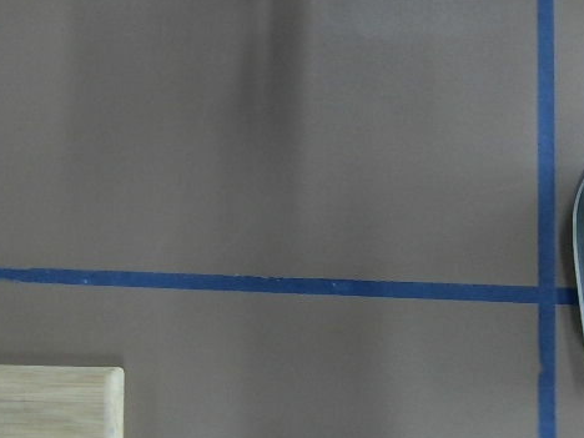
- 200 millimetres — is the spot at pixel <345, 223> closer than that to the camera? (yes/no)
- no
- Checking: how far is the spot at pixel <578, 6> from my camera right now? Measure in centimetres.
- 34.1 centimetres from the camera.
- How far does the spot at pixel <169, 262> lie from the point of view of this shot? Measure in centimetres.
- It's 37.9 centimetres away.
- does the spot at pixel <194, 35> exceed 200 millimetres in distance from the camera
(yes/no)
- yes
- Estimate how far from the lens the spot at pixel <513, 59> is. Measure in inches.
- The camera is 13.7 inches from the spot at pixel <513, 59>.
